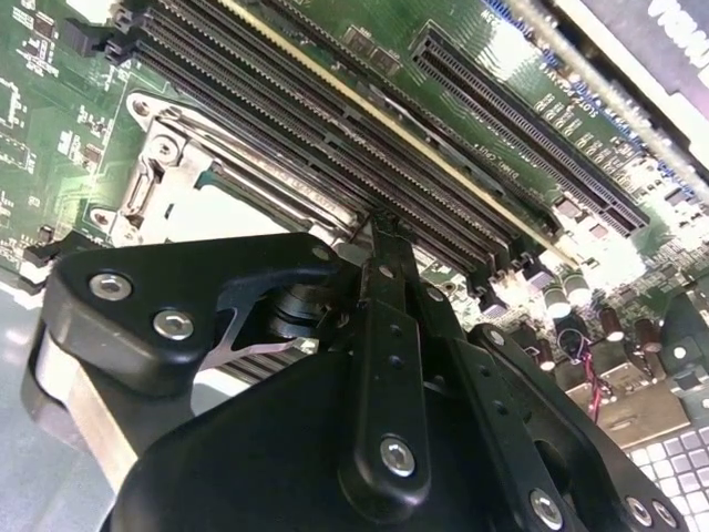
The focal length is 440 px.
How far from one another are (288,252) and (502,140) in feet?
0.248

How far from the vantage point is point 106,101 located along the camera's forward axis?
0.140 m

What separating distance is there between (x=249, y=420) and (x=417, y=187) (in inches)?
3.91

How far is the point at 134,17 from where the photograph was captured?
4.43 inches

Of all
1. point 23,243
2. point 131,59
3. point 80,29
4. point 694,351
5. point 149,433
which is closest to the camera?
point 149,433

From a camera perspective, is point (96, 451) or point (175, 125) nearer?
point (96, 451)

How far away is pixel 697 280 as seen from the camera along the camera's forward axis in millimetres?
156

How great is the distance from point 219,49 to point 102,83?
0.044 metres

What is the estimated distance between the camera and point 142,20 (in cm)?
11.7

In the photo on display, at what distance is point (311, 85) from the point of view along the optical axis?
0.416ft

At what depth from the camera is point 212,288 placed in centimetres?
8.2

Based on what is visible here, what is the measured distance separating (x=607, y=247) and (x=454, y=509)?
12.2cm

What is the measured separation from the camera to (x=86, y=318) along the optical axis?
6.5 cm

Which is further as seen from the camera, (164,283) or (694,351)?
(694,351)

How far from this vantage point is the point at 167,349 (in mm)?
67

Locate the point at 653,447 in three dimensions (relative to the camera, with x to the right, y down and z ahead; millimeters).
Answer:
(111, 67, 160)

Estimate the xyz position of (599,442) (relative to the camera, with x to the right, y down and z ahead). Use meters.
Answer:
(0.051, 0.037, 0.089)

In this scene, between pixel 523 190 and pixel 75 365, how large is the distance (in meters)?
0.130

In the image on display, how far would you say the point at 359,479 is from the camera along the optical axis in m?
0.059

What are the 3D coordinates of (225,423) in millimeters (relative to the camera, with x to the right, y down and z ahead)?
(-18, 23, 63)

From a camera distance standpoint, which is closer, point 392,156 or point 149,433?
point 149,433

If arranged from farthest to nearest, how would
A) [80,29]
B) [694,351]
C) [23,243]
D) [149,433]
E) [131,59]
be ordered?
1. [23,243]
2. [694,351]
3. [131,59]
4. [80,29]
5. [149,433]

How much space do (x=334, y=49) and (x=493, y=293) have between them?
0.093 metres
